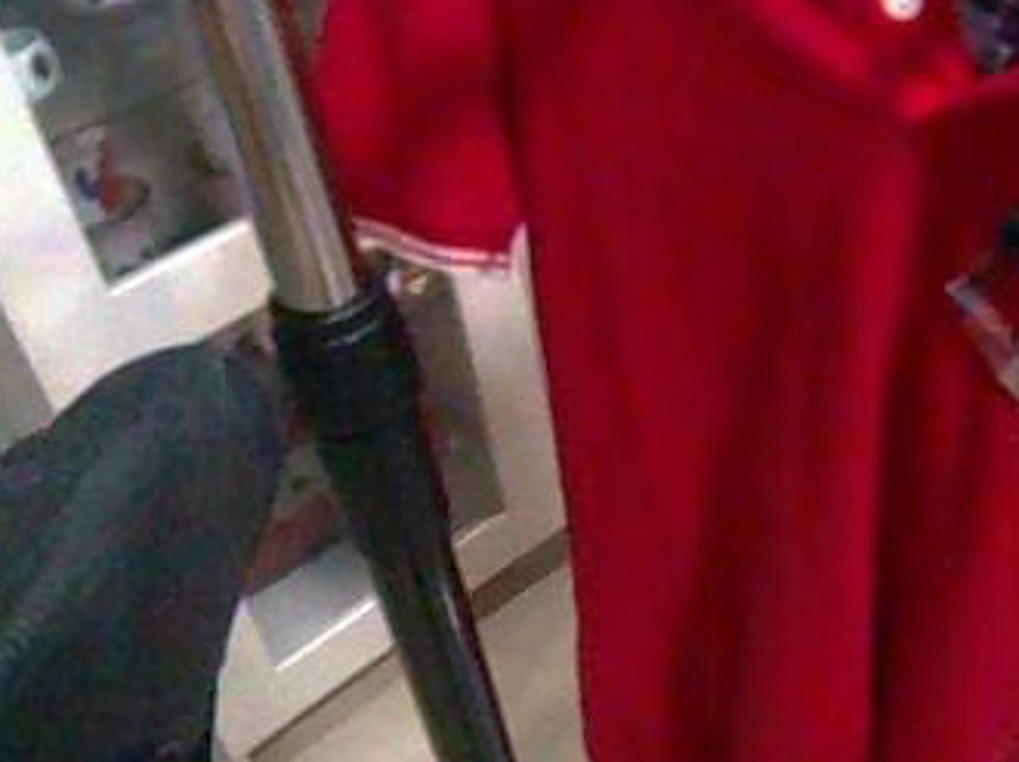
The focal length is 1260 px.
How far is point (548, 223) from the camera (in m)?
0.51
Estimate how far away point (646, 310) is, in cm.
51.3
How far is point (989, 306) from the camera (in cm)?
43.4
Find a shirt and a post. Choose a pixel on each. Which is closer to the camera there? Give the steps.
Shirt: at (795, 198), depth ≈ 44.5 cm
Post: at (304, 260), depth ≈ 26.3 cm
Depths: 26.3 < 44.5
Closer to the camera: post
